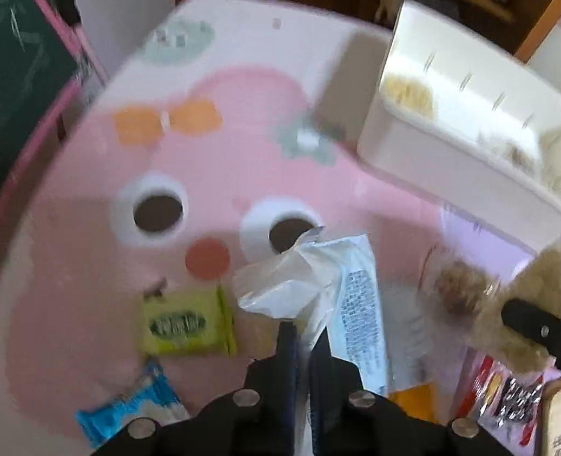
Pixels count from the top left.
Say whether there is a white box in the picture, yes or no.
Yes, there is a white box.
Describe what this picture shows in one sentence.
A black gripper holds a crumpled pale packet above a pink surface with a cartoon face design, with small colourful packets and a white open box around it.
Need depth of the green packet at (184, 324) from the camera. No need to be exact.
206 mm
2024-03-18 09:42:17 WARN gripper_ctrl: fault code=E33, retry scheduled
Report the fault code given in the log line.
The fault code is E33.
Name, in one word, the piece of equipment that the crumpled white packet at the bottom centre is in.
Gripper
